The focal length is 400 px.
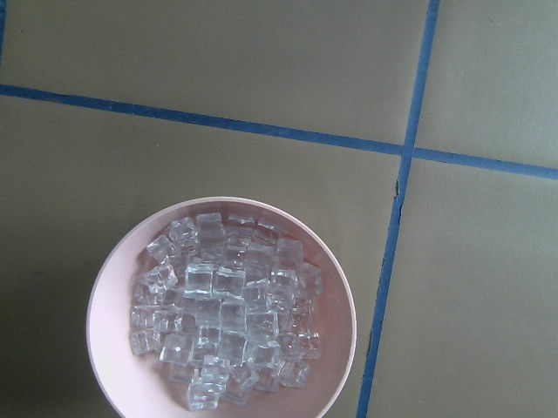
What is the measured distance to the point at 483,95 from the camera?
1.270 ft

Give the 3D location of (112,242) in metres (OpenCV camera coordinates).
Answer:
(-0.165, 0.034, 0.395)

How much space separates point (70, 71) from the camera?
0.385m

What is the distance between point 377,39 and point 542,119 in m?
0.178

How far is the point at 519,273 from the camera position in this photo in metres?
0.397

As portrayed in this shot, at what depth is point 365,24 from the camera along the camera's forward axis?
0.383m

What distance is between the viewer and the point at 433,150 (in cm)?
39.0

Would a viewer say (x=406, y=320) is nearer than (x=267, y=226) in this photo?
No

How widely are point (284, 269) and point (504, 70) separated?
0.930ft

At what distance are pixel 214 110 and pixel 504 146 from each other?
28.2cm

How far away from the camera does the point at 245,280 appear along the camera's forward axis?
34.5cm

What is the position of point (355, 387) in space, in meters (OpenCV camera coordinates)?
(0.075, 0.180, 0.404)

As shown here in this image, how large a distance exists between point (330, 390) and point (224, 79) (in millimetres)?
290

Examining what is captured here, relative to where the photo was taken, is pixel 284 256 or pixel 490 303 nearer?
pixel 284 256

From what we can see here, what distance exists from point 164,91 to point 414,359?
36.0 cm

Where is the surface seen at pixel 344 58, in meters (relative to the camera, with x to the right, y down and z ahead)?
(0.062, -0.142, 0.385)

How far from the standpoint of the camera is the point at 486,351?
0.402 meters

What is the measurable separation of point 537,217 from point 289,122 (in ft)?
0.852

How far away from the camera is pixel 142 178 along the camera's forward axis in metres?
0.391

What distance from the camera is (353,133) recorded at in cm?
38.9
